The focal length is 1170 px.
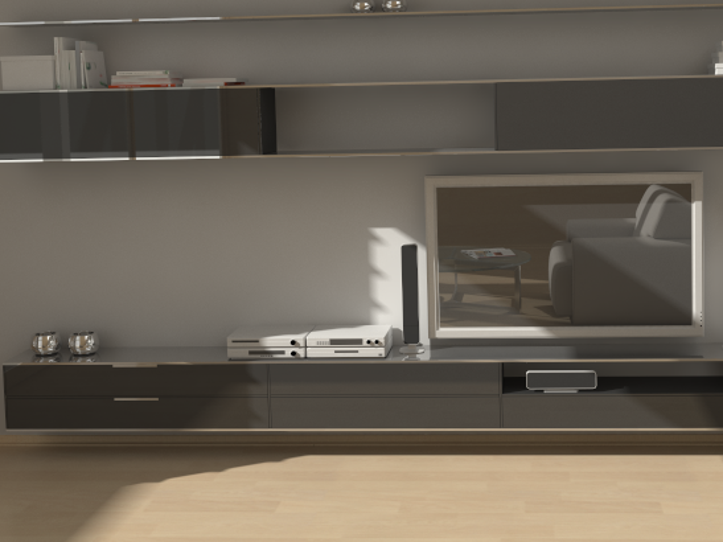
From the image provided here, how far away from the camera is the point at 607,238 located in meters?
5.11

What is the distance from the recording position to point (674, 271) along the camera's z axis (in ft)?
16.7

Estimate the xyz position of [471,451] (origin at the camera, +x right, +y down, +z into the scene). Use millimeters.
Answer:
(496, 808, 5322)

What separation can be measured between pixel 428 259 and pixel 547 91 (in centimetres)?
94

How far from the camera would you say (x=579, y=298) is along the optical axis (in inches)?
204

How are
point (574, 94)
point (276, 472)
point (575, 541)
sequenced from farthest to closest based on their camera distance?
1. point (276, 472)
2. point (574, 94)
3. point (575, 541)

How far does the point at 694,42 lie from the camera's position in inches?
197

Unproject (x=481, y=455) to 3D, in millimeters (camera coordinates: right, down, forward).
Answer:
(537, 817, 5262)

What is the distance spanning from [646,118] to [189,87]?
1.95m

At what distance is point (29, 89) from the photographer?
518 centimetres

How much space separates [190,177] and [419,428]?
154 centimetres

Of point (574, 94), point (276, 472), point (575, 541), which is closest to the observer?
point (575, 541)

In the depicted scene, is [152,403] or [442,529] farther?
[152,403]

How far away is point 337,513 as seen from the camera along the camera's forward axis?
464cm

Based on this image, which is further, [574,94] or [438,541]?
[574,94]

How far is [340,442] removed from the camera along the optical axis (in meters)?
5.51

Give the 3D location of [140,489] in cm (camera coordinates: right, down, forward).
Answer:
(-91, 90, 503)

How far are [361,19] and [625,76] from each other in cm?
121

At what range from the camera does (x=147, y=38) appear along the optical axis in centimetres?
536

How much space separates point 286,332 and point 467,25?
159 cm

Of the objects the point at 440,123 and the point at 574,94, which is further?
the point at 440,123

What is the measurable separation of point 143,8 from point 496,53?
5.30 feet

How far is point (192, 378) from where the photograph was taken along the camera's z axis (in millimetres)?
5264
